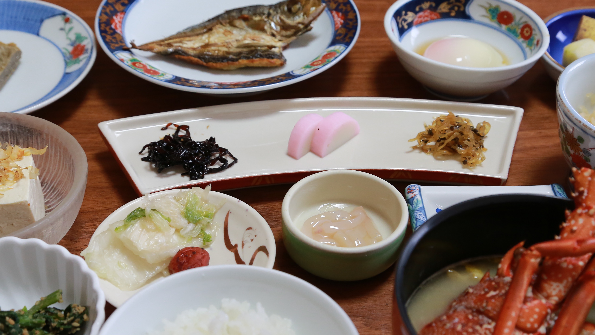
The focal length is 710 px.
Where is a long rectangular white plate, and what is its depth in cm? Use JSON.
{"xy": [279, 121], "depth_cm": 42.9}
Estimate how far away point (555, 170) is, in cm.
41.0
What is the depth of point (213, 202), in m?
0.368
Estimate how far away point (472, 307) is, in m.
0.278
